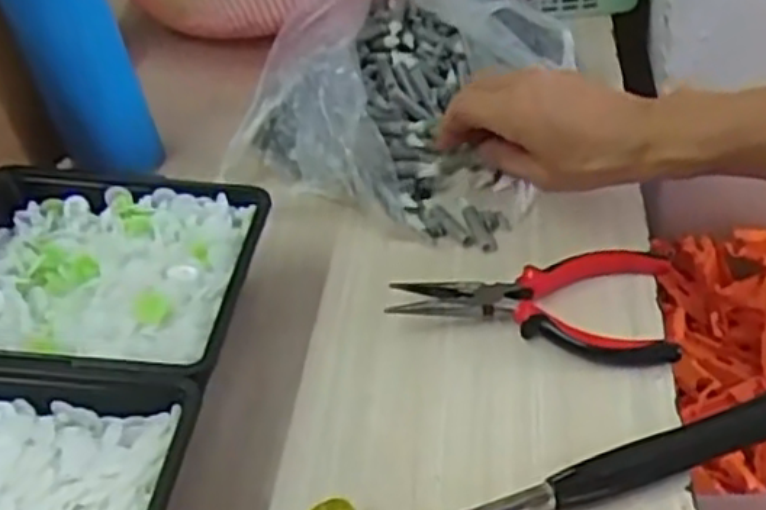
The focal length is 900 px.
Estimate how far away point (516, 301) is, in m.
0.493
